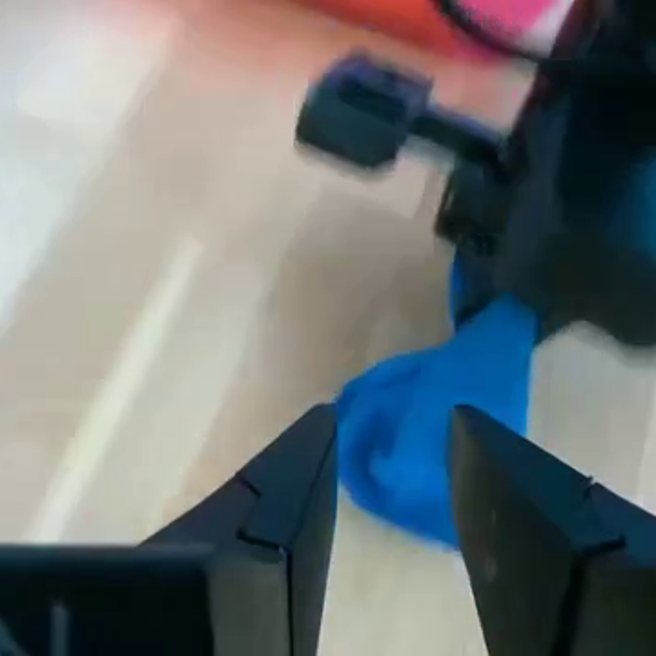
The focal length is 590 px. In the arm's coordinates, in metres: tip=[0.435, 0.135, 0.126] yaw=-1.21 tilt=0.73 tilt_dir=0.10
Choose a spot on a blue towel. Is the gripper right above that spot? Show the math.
Blue towel: pixel (432, 438)
Where the gripper would land: (297, 494)
Error right in the picture ≈ 0.044 m
Error up in the picture ≈ 0.018 m
Picture right, in the arm's axes = (cos(yaw), sin(yaw)) = (cos(-1.21), sin(-1.21)) = (0.353, -0.936)
Picture up, in the arm's axes = (-sin(yaw), cos(yaw)) = (0.936, 0.353)
Move = error right * picture right + error up * picture up = 0.044 * (0.353, -0.936) + 0.018 * (0.936, 0.353) = (0.032, -0.035) m
New position = tip + move = (0.435, 0.135) + (0.032, -0.035) = (0.467, 0.100) m
Distance to move = sqrt(0.032^2 + (-0.035)^2) = 0.047 m
Lined up (within 0.02 m)? 0.047 >= 0.02, so no
